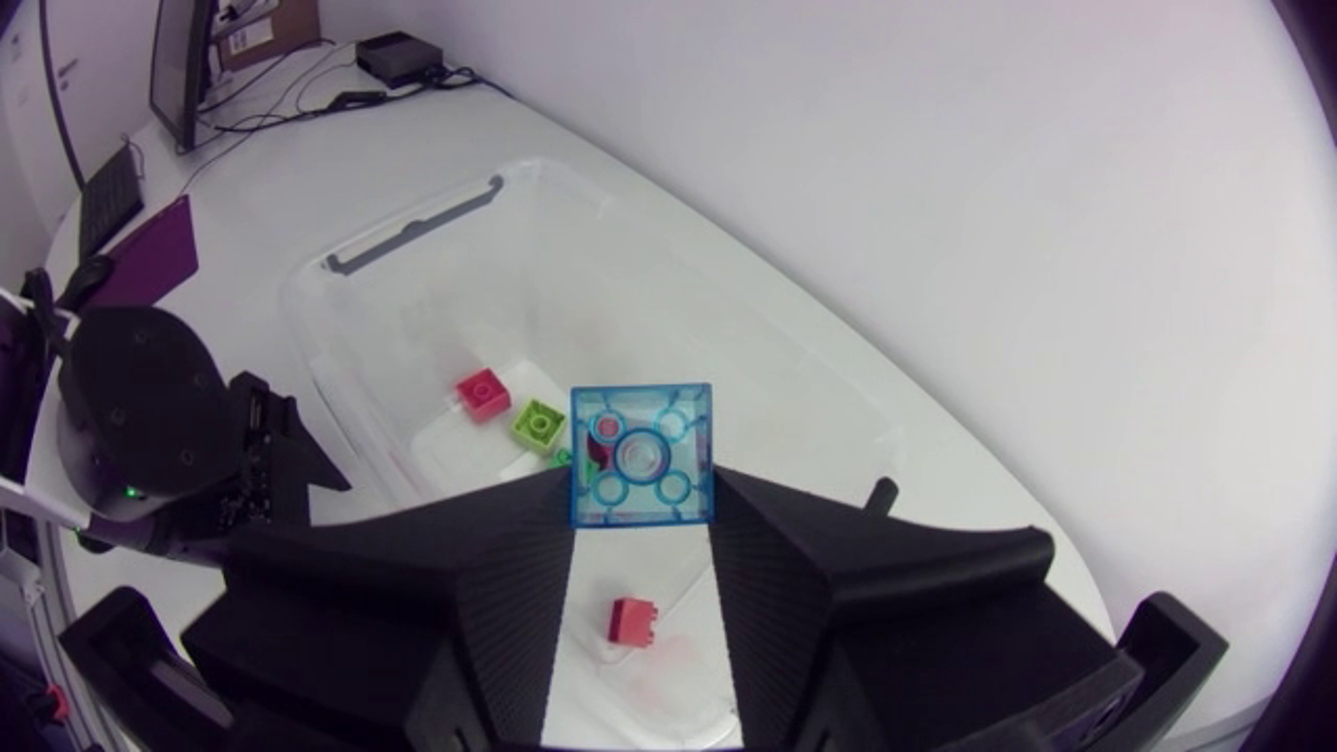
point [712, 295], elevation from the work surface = 7 inches
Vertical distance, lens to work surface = 13 inches
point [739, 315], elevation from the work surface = 7 inches
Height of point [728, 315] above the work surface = 6 inches
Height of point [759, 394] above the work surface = 5 inches
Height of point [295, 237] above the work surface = 0 inches
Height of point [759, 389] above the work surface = 6 inches
